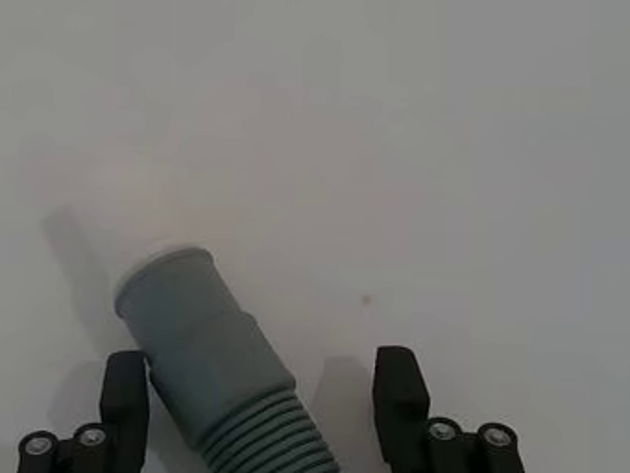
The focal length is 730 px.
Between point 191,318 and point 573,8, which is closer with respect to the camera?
point 191,318

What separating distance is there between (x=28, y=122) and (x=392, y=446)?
0.147m

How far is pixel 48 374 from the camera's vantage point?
181 millimetres

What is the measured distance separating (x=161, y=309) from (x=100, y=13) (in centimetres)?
12.6

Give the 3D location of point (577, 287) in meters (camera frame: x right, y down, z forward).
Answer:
(0.071, 0.014, 0.206)

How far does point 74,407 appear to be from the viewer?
0.179 m

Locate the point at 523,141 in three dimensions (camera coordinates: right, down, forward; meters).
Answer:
(0.061, -0.028, 0.227)

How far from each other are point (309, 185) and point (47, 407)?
0.095 m

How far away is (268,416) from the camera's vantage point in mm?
157

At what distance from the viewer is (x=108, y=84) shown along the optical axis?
0.752 feet

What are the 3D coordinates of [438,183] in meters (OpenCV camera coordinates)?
(0.035, -0.015, 0.217)

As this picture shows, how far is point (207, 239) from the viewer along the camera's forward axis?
200 mm

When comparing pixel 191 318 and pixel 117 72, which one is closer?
pixel 191 318

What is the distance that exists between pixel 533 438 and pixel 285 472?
6.6cm

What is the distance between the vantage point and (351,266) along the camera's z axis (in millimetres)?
200

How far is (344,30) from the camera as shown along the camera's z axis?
246mm

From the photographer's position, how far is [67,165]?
8.34 inches

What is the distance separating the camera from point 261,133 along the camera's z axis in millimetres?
221

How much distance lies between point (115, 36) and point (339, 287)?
4.58 inches
